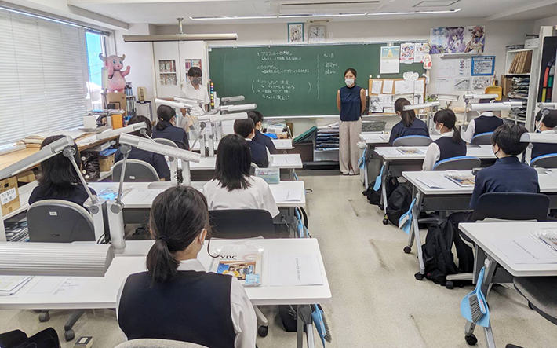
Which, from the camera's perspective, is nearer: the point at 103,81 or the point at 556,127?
the point at 556,127

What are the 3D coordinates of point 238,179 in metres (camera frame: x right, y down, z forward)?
(-0.22, 0.03, 2.40)

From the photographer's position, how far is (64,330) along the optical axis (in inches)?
101

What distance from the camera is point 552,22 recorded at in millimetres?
6445

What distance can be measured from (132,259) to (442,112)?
3.08 meters

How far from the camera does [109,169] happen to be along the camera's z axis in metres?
5.30

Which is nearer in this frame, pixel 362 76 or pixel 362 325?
pixel 362 325

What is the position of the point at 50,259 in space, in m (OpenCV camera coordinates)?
(-0.43, 0.16, 0.81)

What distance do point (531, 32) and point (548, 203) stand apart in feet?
18.4

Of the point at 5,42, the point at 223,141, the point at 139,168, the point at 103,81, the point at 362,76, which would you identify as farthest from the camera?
the point at 362,76

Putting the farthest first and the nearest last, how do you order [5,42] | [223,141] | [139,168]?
[5,42], [139,168], [223,141]

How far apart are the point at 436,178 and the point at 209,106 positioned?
15.0 feet

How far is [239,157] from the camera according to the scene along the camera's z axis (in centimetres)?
237

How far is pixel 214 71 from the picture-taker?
23.1 feet

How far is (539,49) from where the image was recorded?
579 centimetres

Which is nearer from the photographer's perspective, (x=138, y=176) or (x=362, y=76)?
(x=138, y=176)

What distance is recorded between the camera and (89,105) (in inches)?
245

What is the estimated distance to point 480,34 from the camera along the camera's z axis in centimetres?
691

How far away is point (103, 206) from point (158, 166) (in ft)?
5.80

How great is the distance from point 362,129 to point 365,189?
4.70ft

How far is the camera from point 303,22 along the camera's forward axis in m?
6.91

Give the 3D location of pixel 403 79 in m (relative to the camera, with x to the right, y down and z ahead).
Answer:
(2.02, -1.52, 6.99)

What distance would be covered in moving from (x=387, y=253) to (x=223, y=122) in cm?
340
